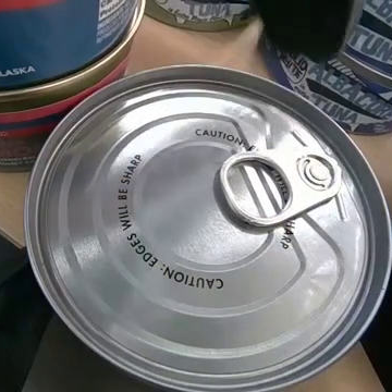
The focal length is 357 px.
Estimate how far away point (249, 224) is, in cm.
7.8
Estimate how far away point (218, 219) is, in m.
0.079
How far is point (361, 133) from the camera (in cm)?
15.2
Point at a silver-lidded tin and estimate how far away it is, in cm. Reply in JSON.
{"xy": [210, 222], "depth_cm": 7.8}
